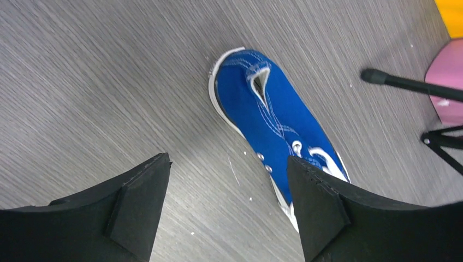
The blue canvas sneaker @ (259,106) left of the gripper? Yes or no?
no
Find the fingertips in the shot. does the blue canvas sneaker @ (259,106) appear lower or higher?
higher
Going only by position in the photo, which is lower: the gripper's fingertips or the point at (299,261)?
the point at (299,261)
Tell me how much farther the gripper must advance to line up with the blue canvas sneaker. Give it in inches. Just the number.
2.0
